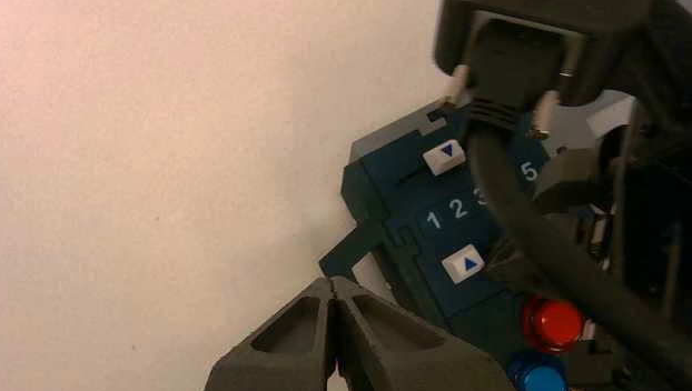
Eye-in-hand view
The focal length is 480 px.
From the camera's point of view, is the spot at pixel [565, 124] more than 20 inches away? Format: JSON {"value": false}
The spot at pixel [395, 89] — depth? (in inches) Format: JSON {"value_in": 14.7}
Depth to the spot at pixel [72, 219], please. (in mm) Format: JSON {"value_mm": 345}
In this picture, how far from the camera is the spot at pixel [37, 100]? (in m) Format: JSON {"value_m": 0.362}
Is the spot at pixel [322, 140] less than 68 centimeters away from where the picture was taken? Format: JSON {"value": true}
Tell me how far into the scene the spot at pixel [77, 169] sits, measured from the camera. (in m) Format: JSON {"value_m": 0.353}
